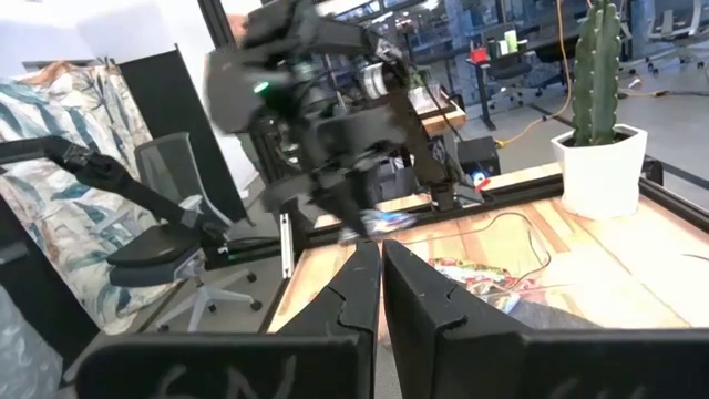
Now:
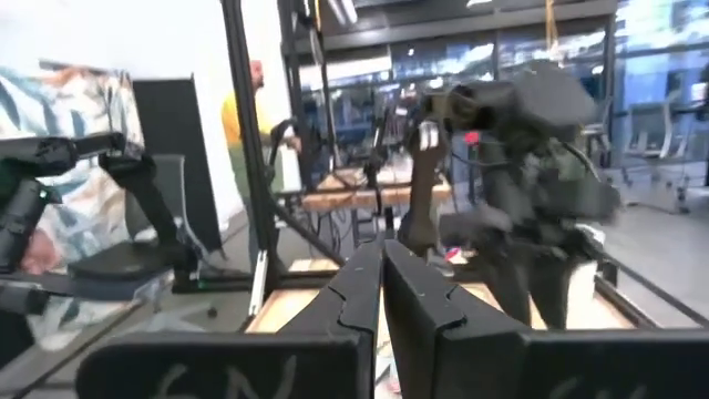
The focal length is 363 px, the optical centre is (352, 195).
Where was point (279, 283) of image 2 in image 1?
[307, 241]
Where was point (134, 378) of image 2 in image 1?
on the gripper
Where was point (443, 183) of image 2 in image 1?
[457, 108]
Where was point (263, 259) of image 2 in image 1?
[286, 222]
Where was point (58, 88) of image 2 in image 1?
[47, 87]
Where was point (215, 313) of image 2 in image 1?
[254, 277]
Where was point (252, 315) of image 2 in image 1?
[286, 278]
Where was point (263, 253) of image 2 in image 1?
[284, 215]
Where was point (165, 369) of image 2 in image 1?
on the gripper
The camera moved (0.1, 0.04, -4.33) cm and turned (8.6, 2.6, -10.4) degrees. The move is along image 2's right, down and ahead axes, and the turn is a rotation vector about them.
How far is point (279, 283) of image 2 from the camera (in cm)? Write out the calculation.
Same point in image 1: (307, 241)
Lens distortion: small
Without the rotation = (307, 241) rotated by (-8.6, -2.6, 10.4) degrees = (276, 287)
Disparity in y = 287 - 283 = 4 px, too small to triangulate
Estimated depth ≈ 92.0 cm
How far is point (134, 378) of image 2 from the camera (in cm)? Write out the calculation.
Same point in image 1: it moves with the camera, so can't triangulate
Estimated depth ≈ 3.4 cm
